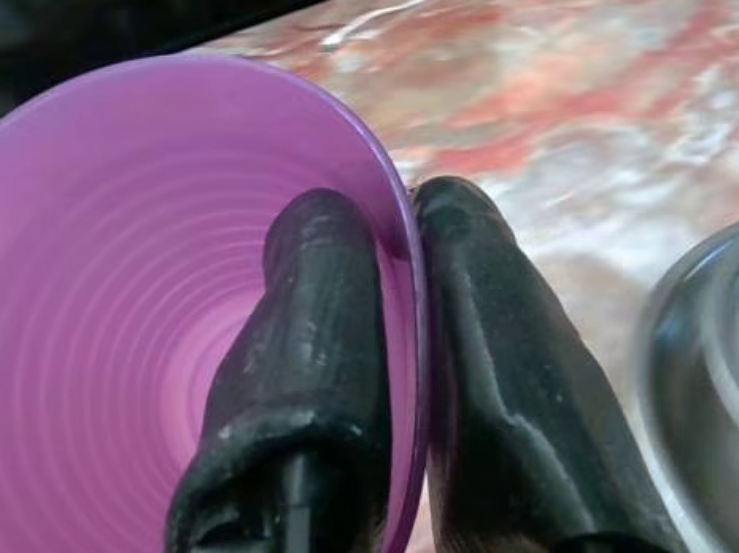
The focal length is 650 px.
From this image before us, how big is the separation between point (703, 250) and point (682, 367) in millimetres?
59

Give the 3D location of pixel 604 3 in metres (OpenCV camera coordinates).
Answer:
(0.194, -0.225, 0.532)

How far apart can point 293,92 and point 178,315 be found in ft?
0.215

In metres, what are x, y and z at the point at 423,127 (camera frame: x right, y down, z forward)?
(0.036, -0.100, 0.436)

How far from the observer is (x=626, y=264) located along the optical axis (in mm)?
276

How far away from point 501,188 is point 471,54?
21.5 cm

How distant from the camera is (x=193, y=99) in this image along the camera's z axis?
11.3 cm

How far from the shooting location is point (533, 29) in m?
0.529

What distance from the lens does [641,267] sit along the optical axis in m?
0.271

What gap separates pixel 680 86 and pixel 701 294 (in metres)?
0.235

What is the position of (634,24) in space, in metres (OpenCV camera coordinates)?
(0.197, -0.188, 0.481)

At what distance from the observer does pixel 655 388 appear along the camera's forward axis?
0.183 m

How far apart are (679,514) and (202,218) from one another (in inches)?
5.36

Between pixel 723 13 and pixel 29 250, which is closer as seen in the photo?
pixel 29 250

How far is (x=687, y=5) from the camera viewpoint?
48.3 cm

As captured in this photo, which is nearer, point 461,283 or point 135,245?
point 461,283

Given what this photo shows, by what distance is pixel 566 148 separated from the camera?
36.5 centimetres

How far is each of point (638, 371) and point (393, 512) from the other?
5.56 inches

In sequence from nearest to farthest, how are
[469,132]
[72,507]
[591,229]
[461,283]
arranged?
[461,283] → [72,507] → [591,229] → [469,132]

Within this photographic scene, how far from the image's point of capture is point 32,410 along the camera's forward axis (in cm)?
12.3

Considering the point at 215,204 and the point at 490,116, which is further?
the point at 490,116

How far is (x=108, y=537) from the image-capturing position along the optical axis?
11.8 cm

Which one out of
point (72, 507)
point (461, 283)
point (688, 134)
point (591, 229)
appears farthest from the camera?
point (688, 134)
